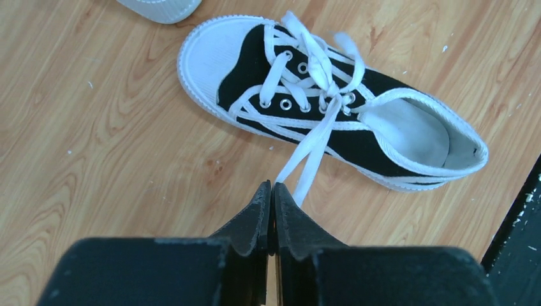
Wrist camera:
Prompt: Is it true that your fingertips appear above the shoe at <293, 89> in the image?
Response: No

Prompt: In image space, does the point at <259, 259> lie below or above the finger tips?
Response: Below

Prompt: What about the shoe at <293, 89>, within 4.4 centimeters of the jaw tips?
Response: No

